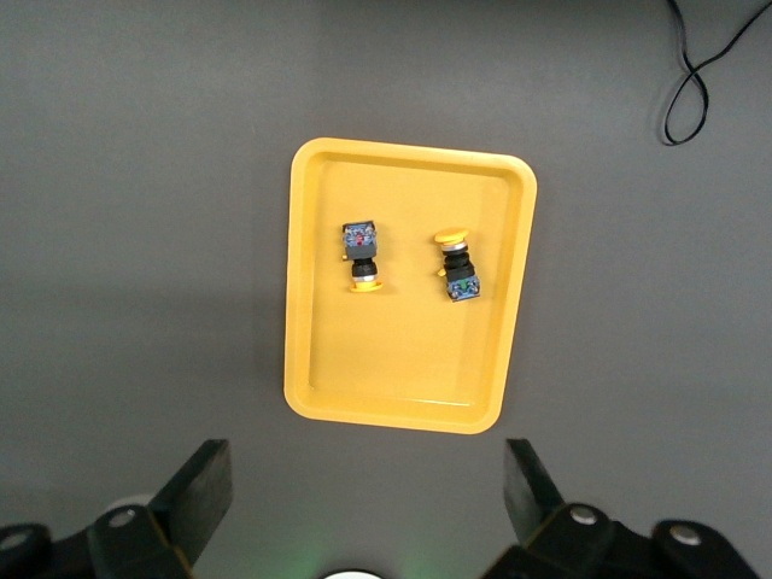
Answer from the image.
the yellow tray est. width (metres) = 0.26
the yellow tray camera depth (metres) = 0.58
